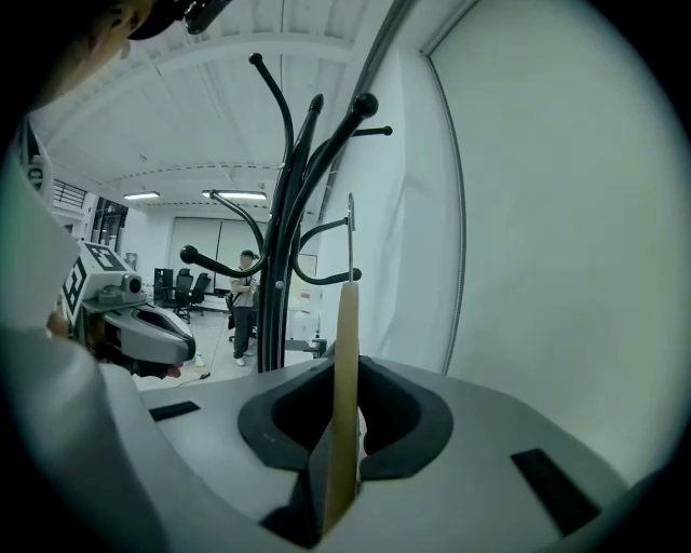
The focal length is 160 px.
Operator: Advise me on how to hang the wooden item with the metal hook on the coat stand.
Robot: Keep a firm grip on the wood and lower the open side of its hook over one of the stand's arms.
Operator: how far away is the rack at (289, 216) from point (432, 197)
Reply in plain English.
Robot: Taking depth into account, point (432, 197) and the rack at (289, 216) are 35.1 centimetres apart.
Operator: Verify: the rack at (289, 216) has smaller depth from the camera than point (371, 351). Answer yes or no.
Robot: yes
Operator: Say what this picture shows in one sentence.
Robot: A gripper holds a wooden item with a metal hook, apparently a clothes hanger, near a black coat stand in a white indoor room.
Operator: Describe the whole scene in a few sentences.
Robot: A grey gripper with black padding holds a light wooden piece topped by a metal hook, in front of a black coat stand with curved arms. Another handheld device with black-and-white square markers is on the left. Behind them is a white room with ceiling lights, office chairs and a person standing.
